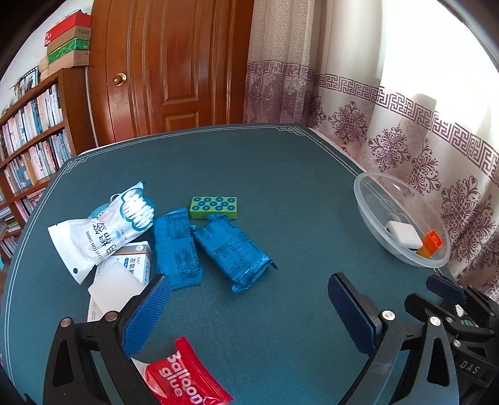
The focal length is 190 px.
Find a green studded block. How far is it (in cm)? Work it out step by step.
Position in the image: (203, 207)
Opposite edges: (190, 207), (236, 208)
Size in the image = √((236 − 190)² + (208 − 207)²) = 46 px
True size ≈ 6.1 cm
Distance from the camera = focal length × true size ÷ size in the image = 190 × 6.1 ÷ 46 = 25.2 cm
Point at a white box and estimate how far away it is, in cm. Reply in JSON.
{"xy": [136, 255], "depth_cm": 17.5}
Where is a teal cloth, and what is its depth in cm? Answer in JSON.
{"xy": [276, 343], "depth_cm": 14.7}
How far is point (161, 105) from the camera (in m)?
0.771
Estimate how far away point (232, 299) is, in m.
0.176
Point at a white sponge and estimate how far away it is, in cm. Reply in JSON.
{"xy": [404, 232], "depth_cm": 21.4}
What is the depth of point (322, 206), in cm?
28.5
